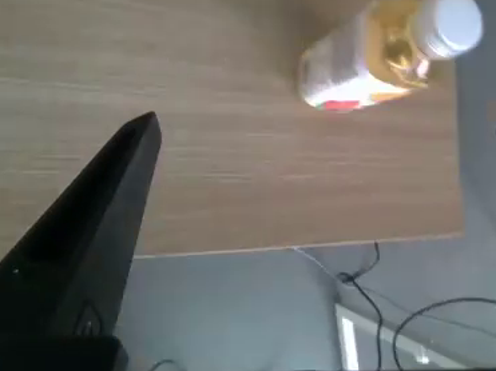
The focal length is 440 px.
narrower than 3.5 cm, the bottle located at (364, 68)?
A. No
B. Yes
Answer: A. No
